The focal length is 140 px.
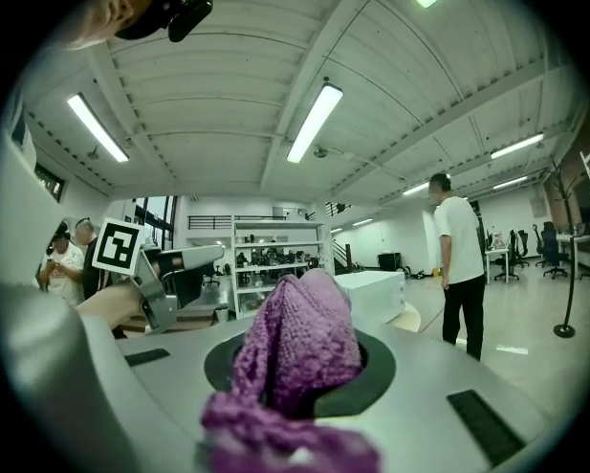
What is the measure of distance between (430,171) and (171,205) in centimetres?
1061.2

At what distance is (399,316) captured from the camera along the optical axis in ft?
2.149

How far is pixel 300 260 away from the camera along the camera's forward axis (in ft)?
11.007

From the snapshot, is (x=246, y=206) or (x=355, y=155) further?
(x=246, y=206)

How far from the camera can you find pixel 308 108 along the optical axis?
4.825 feet

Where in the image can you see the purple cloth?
(296, 343)

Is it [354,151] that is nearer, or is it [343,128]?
[343,128]

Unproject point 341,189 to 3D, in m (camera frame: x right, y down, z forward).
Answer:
(1.188, -1.215, 3.481)

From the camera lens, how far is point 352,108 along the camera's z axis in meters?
1.422

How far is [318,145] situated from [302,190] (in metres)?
1.738

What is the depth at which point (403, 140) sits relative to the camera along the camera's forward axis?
70.49 inches

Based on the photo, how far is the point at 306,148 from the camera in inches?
68.27

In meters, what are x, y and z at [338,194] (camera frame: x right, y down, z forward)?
(1.139, -1.113, 3.667)

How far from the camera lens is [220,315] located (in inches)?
95.42

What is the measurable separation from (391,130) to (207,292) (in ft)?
19.684

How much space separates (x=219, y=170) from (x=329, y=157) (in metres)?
2.189

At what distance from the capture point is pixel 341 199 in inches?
159.98

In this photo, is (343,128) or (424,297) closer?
(343,128)
